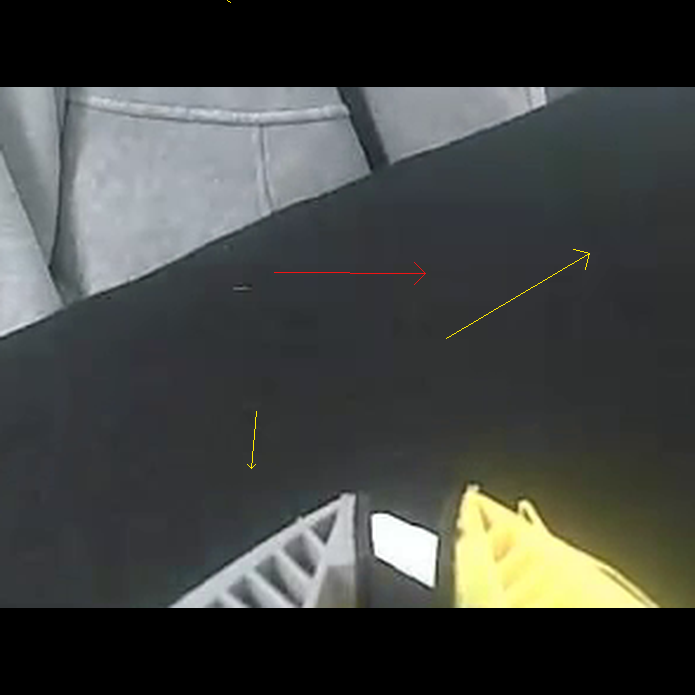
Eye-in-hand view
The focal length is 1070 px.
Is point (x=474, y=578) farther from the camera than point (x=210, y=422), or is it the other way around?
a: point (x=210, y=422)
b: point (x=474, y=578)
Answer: a
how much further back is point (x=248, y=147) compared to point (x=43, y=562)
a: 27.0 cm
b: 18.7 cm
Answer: b
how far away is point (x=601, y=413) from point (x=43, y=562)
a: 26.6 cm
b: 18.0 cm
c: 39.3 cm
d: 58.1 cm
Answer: b
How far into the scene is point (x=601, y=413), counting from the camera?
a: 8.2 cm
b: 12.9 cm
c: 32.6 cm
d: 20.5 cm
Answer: c
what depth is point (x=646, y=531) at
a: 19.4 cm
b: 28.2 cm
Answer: b
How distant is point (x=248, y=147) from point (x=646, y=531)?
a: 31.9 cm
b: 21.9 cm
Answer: a
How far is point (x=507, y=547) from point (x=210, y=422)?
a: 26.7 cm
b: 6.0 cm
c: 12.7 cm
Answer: a
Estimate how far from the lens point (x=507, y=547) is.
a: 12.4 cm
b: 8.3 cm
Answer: a
